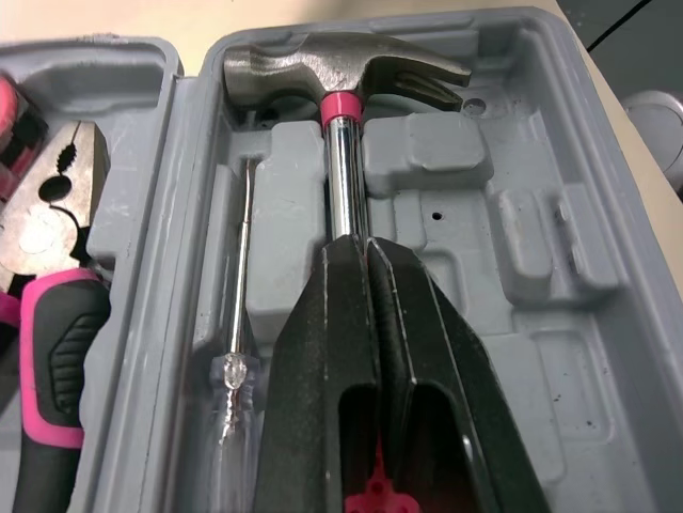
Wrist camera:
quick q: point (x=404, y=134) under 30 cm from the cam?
Yes.
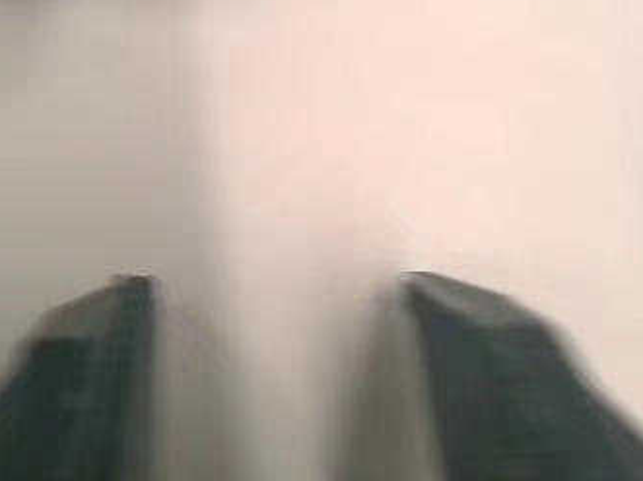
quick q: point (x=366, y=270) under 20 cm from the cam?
Yes.
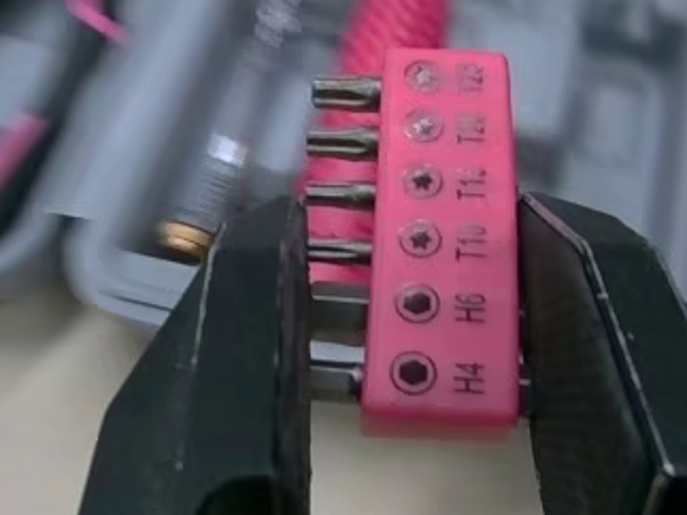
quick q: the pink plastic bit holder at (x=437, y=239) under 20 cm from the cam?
Yes.
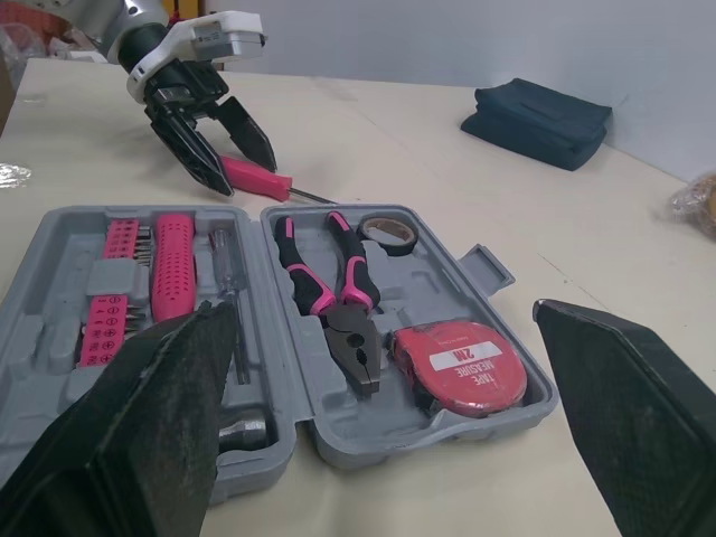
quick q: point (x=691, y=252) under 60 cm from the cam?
Yes.
